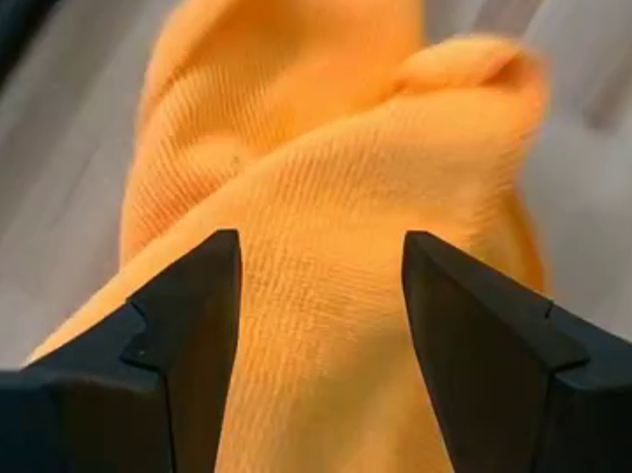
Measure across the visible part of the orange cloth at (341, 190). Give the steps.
Physical span ≈ 12.8 cm
Edges: (140, 112), (538, 266)
Apparent span = √((538 − 140)² + (266 − 112)²) = 427 px
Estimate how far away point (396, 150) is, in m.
0.14
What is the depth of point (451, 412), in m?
0.08
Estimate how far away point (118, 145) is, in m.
0.19
